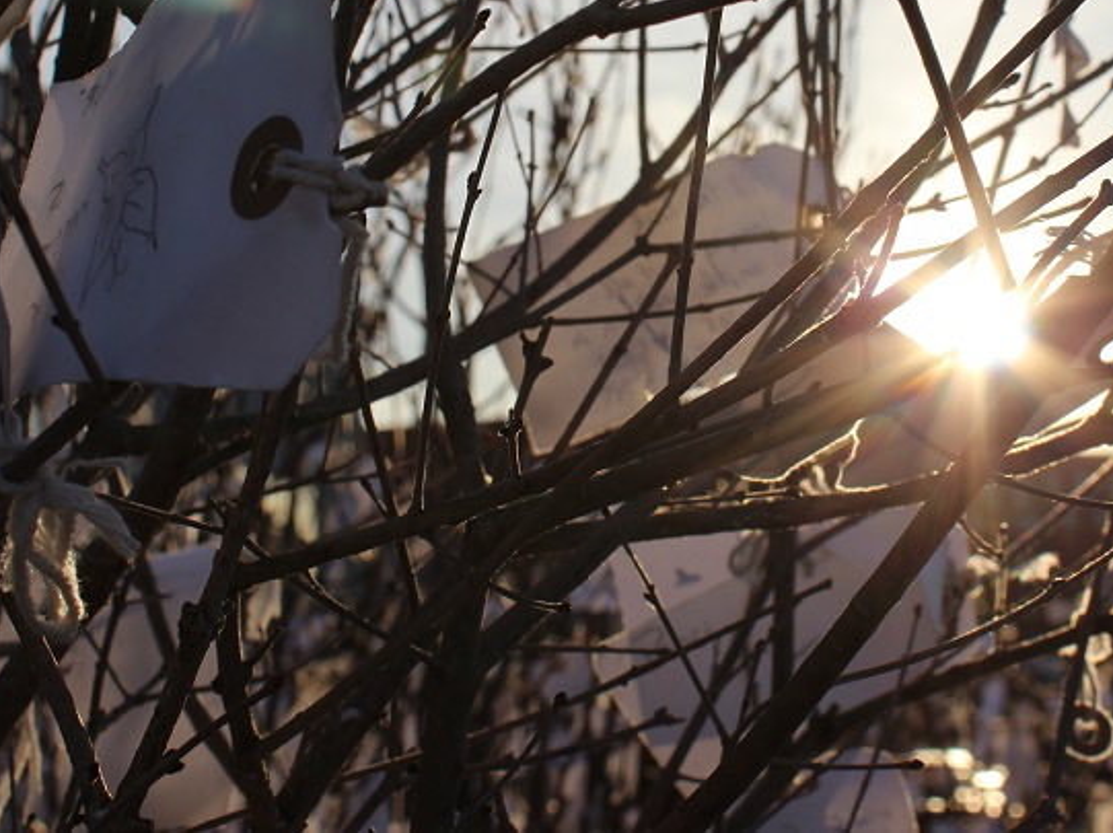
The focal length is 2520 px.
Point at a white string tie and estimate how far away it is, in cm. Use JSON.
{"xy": [52, 535], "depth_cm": 49.6}
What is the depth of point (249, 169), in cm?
48.2
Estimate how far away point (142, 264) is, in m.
0.485
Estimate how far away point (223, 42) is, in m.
0.494
